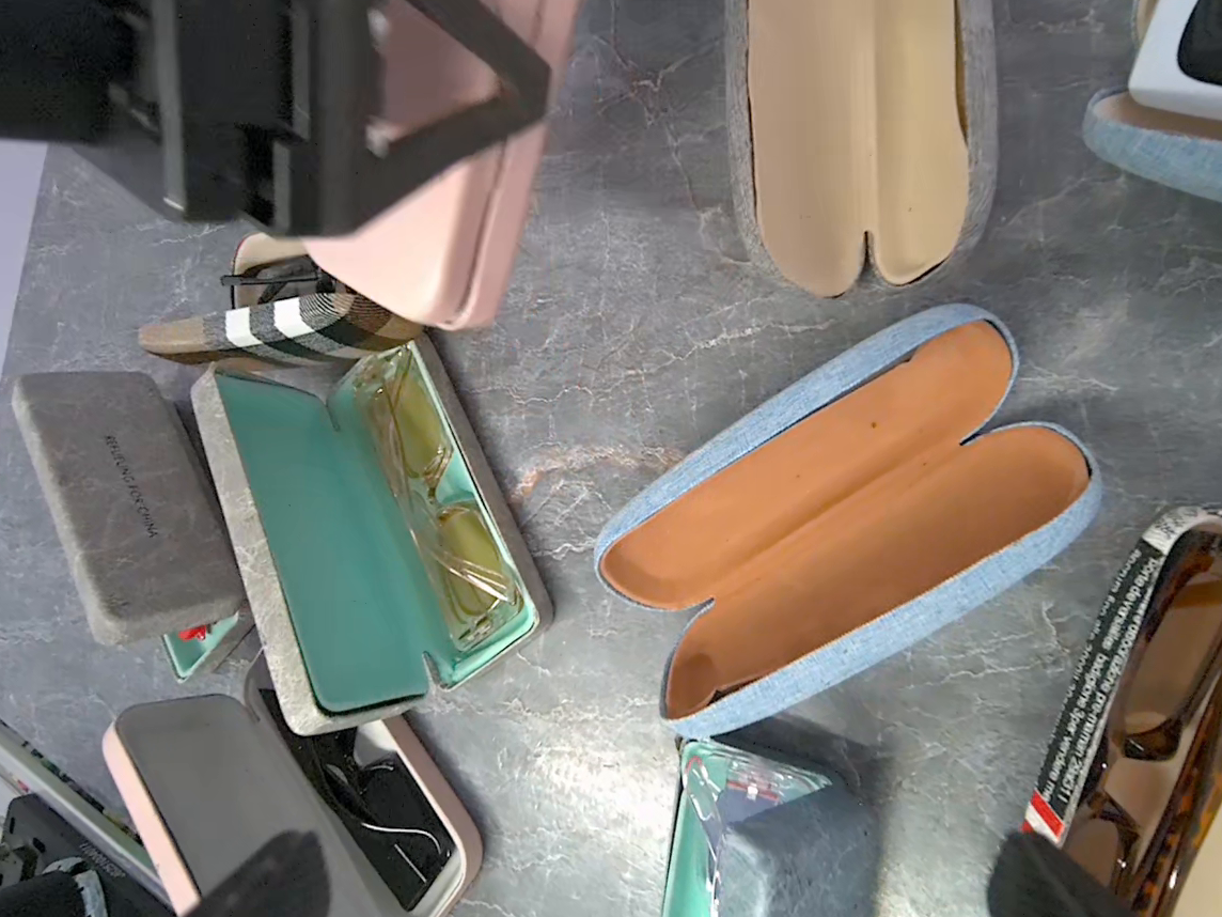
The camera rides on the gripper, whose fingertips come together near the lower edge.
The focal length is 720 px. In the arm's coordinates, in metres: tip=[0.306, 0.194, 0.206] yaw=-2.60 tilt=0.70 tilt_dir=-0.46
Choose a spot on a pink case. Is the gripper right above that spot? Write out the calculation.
Pink case: pixel (504, 181)
Where the gripper would land: (864, 672)
Error right in the picture ≈ -0.071 m
Error up in the picture ≈ 0.132 m
Picture right, in the arm's axes = (cos(yaw), sin(yaw)) = (cos(-2.60), sin(-2.60)) = (-0.857, -0.516)
Picture up, in the arm's axes = (-sin(yaw), cos(yaw)) = (0.516, -0.857)
Move = error right * picture right + error up * picture up = -0.071 * (-0.857, -0.516) + 0.132 * (0.516, -0.857) = (0.129, -0.076) m
Goal = tip + move = (0.306, 0.194) + (0.129, -0.076) = (0.435, 0.118) m
Distance to move = sqrt(0.129^2 + (-0.076)^2) = 0.150 m
Lined up (within 0.02 m)? 0.150 >= 0.02, so no
